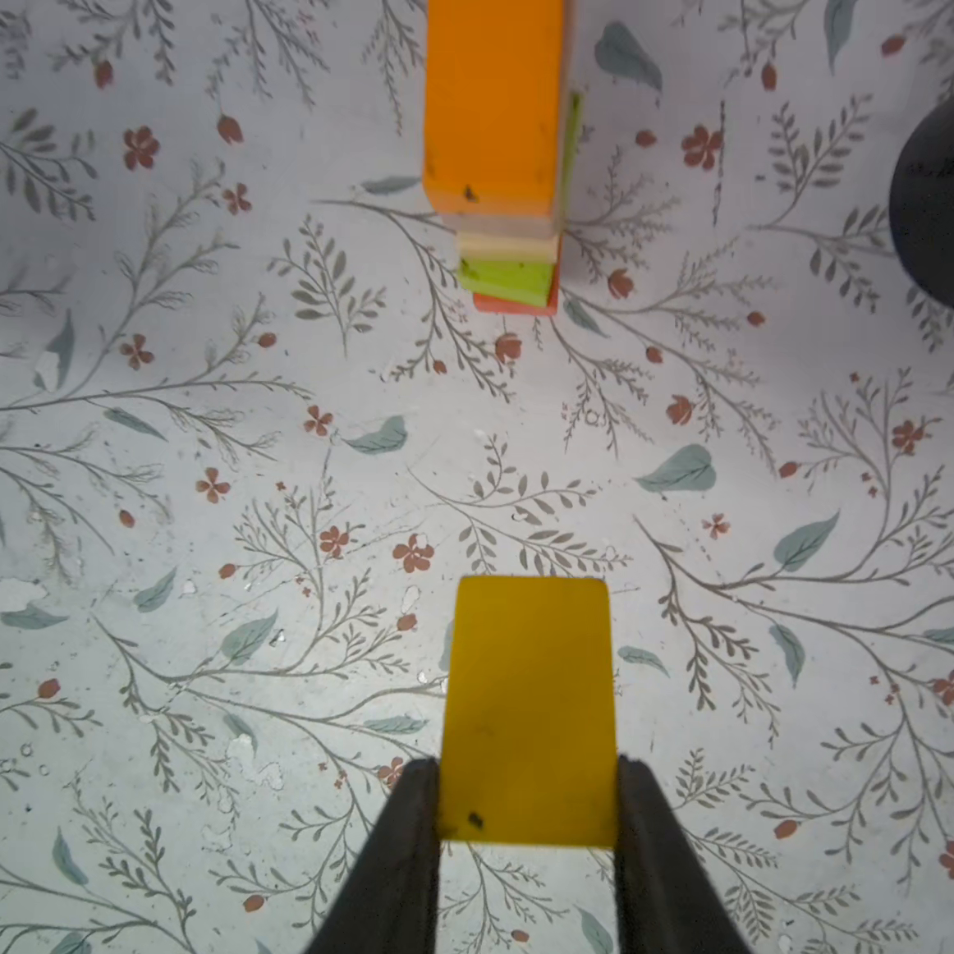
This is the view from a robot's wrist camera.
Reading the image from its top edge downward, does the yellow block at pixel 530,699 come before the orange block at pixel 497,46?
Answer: no
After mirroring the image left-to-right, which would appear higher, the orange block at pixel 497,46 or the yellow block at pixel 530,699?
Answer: the orange block
